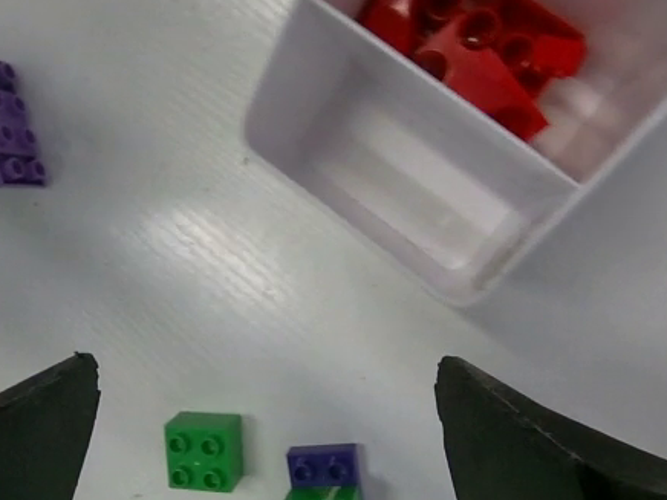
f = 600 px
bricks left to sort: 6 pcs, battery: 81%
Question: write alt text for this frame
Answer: Gripper view of a pale table with purple and green toy bricks and a white divided bin holding red ones.

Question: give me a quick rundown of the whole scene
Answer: A wrist or gripper camera looks down at a pale, shiny tabletop, with two dark gripper fingers at the lower edges. A white divided bin at the top right has red bricks in one compartment and another one empty. Purple and green toy bricks sit on the table at the left and bottom.

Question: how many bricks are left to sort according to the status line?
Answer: The status line says 6 pcs are left to sort.

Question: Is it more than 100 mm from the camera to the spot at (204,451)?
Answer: Yes

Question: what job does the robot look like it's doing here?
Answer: It looks like it's sorting toy bricks by color into a divided bin.

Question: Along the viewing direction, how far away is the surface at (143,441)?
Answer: 291 mm or so.

